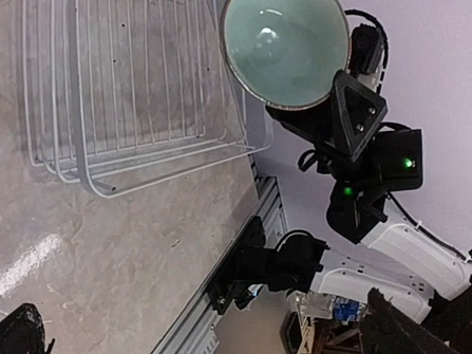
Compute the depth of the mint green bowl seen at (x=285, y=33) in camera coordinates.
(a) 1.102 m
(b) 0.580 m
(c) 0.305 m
(c)
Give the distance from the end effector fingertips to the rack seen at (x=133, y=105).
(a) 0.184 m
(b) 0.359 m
(b)
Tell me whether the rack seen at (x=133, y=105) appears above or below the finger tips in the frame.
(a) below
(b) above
(b)
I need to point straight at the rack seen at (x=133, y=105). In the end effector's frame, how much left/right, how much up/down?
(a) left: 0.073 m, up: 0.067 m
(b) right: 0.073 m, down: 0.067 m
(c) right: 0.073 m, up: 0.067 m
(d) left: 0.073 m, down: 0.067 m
(d)
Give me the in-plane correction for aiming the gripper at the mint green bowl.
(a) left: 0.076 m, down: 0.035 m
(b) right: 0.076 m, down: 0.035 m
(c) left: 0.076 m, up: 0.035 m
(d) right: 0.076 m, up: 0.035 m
(d)
